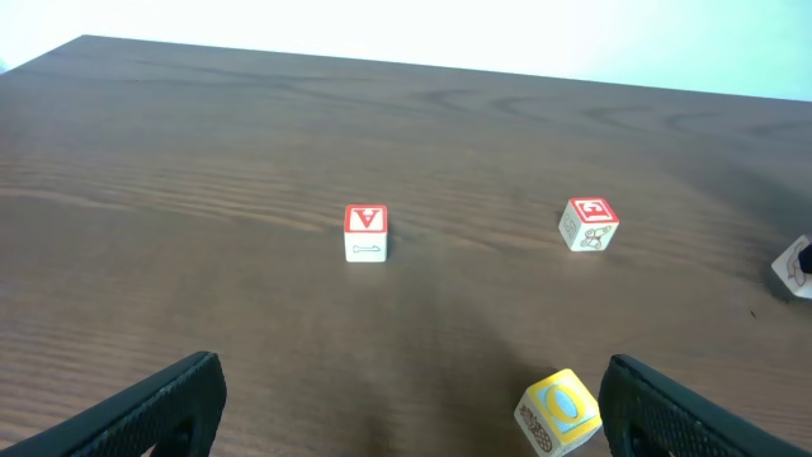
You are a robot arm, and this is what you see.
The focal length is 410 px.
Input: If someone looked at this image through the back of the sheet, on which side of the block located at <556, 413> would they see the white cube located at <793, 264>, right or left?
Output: Left.
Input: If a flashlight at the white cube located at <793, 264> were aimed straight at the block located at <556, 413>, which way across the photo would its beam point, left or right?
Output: Left.
